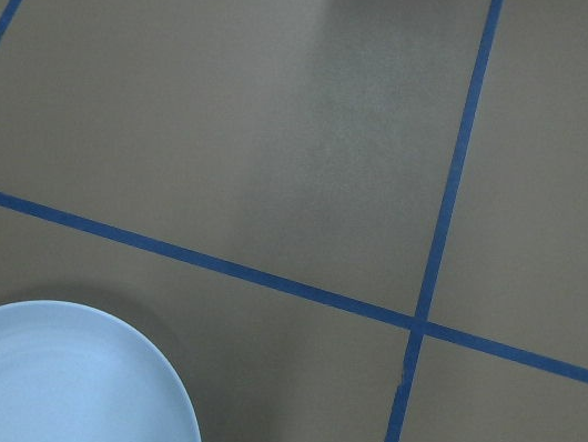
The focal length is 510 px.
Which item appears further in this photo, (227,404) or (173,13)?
(173,13)

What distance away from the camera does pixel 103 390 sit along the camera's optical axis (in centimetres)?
36.6

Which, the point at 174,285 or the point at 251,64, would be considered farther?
the point at 251,64

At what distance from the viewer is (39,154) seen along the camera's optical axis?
409 mm

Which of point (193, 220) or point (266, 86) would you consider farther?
point (266, 86)

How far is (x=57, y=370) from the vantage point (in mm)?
368

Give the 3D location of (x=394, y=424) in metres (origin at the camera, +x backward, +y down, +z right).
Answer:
(-0.369, 0.146, 0.072)

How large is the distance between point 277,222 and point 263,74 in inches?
5.04

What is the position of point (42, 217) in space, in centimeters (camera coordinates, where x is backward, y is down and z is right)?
(-39.8, -0.3, -19.4)

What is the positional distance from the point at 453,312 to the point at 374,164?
0.130 metres

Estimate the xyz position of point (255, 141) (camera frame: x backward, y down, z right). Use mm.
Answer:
(-416, -65, -31)

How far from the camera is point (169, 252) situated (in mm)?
394

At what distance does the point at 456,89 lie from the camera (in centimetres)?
43.1

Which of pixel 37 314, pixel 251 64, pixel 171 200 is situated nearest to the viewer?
pixel 37 314

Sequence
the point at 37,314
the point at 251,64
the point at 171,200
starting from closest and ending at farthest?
the point at 37,314
the point at 171,200
the point at 251,64

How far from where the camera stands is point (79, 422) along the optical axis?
36.1cm

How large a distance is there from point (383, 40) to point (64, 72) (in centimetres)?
26.9

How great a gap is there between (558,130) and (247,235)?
271 millimetres

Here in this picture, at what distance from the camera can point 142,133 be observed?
0.415 m

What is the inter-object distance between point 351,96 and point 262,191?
0.363 ft

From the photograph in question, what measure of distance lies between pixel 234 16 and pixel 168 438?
0.340m

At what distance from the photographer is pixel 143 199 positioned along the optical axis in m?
0.403

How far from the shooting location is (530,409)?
37.4cm
